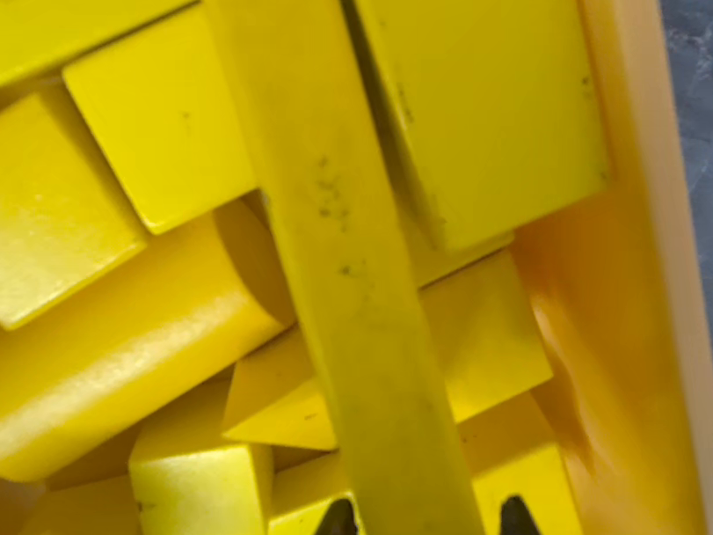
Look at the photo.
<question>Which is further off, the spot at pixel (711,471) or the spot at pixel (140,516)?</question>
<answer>the spot at pixel (140,516)</answer>
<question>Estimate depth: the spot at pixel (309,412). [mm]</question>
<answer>around 123 millimeters</answer>
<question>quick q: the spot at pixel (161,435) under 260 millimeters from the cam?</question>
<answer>yes</answer>
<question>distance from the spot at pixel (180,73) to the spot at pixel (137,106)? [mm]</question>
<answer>around 9 millimeters</answer>
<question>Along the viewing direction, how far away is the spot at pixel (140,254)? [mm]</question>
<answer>around 113 millimeters</answer>
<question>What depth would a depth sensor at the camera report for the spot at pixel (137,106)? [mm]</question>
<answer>around 101 millimeters</answer>
